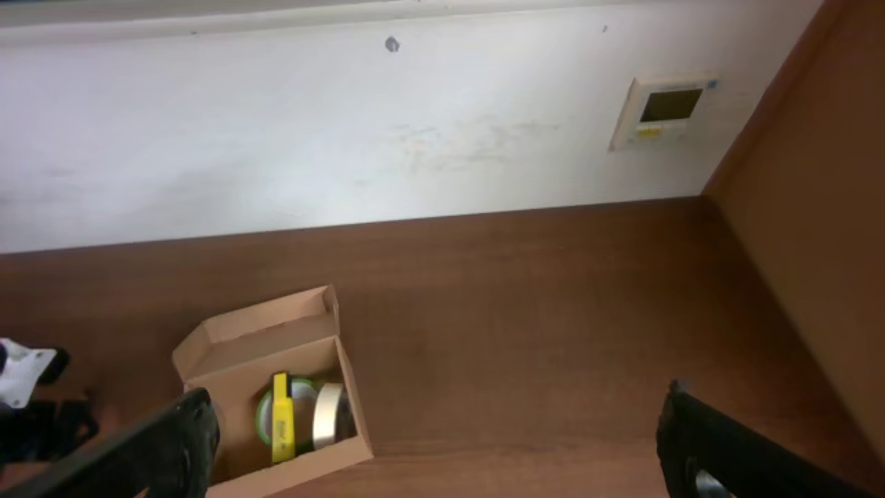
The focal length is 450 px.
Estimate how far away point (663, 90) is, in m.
0.651
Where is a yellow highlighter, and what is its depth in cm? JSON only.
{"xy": [284, 406], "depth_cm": 55.5}
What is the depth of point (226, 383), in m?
0.578
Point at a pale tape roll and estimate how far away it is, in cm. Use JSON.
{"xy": [333, 417], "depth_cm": 52.9}
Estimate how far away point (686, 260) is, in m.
0.766
